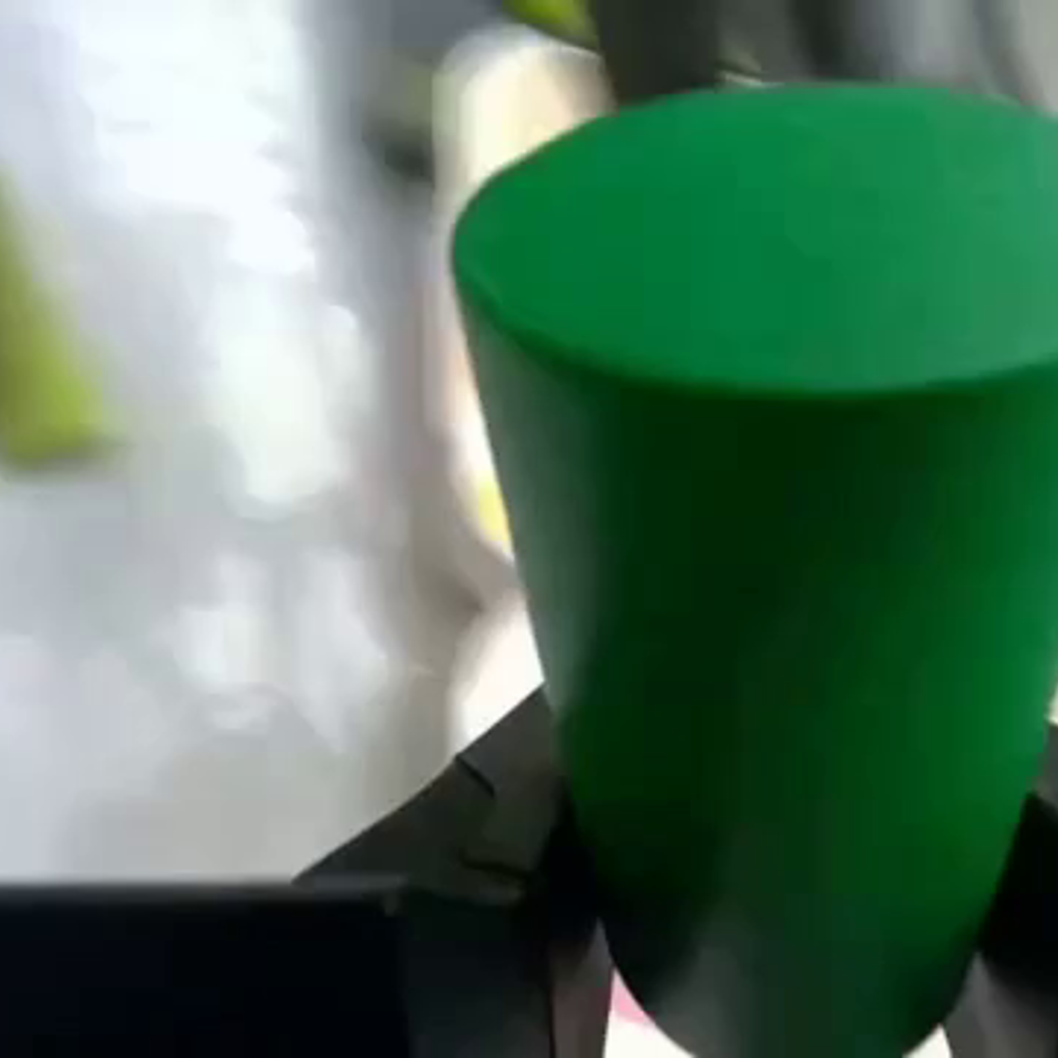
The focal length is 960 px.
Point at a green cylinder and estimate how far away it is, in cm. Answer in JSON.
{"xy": [824, 289], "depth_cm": 4.7}
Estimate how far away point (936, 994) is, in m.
0.07
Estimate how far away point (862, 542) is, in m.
0.04
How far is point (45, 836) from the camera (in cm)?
22.9
